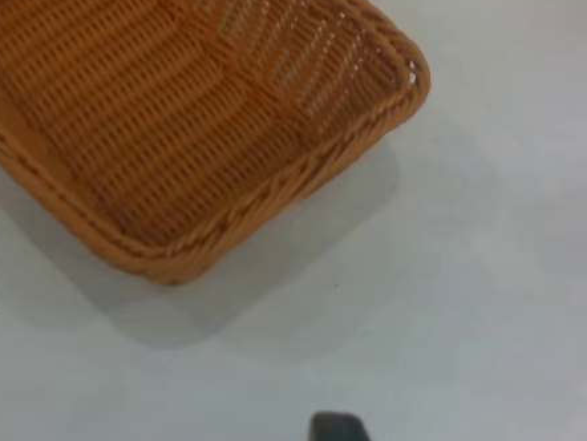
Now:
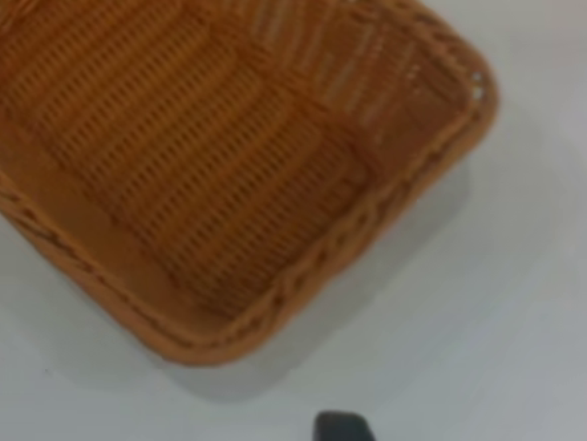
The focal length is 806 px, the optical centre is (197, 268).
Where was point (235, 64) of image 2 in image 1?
[200, 55]
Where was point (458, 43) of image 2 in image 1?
[398, 36]
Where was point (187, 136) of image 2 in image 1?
[150, 109]
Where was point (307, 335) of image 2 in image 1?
[244, 295]
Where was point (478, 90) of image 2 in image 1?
[413, 76]
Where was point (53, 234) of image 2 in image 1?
[21, 156]
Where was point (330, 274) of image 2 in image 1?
[271, 210]
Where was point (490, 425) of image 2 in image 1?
[404, 387]
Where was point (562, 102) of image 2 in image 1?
[485, 119]
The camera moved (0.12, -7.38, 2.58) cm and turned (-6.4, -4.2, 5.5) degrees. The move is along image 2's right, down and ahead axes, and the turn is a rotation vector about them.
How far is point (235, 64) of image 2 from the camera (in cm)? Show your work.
Same point in image 1: (200, 55)
Lens distortion: small
Without the rotation = (200, 55) rotated by (6.4, 4.2, -5.5) degrees = (235, -47)
Disparity in y = -47 - 64 = -111 px
Pixels from centre = -47 - 268 = -315 px
Depth = (focal length × move down - pixels from centre × move ahead) / disparity = (806 × (-7.38) - (-315) × 2.58) / (-111) = (-5948.28 - (-812.7)) / (-111) = -5135.58 / (-111) = 46.3 cm
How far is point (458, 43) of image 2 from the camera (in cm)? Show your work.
Same point in image 1: (398, 36)
Lens distortion: small
Without the rotation = (398, 36) rotated by (6.4, 4.2, -5.5) degrees = (443, -94)
Disparity in y = -94 - 43 = -137 px
Pixels from centre = -94 - 268 = -362 px
Depth = (focal length × move down - pixels from centre × move ahead) / disparity = (806 × (-7.38) - (-362) × 2.58) / (-137) = (-5948.28 - (-933.96)) / (-137) = -5014.32 / (-137) = 36.6 cm
